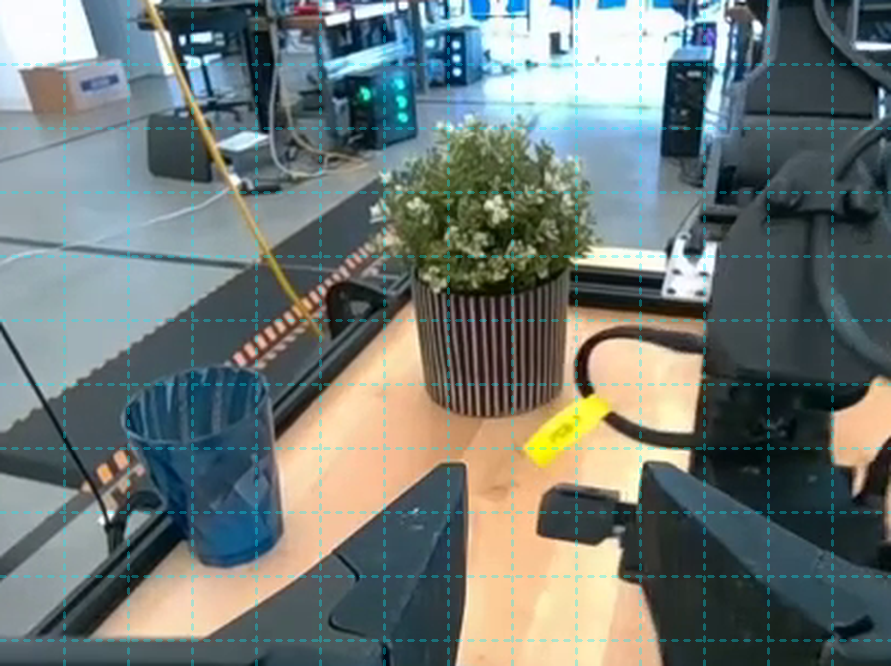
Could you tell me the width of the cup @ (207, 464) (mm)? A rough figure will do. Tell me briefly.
Approximately 76 mm.
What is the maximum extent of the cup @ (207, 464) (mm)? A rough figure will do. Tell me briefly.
About 131 mm.
